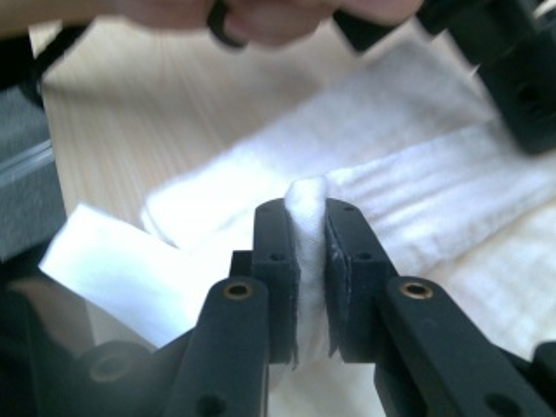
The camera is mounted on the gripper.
**For the point at (230, 91) and the point at (555, 381), which is farther from the camera?**
point at (230, 91)

**For the point at (546, 259) and the point at (212, 365), which is farther from the camera?**
point at (546, 259)

**For the point at (518, 270) and the point at (343, 86), which is farther from the camera?**
point at (343, 86)

**Distance from the point at (343, 86) to the point at (237, 19)? Answer in centimetres. Round it.**
7

**How far away from the viewer does the point at (237, 19) sit? Answer in centimetres. Round it.**
15

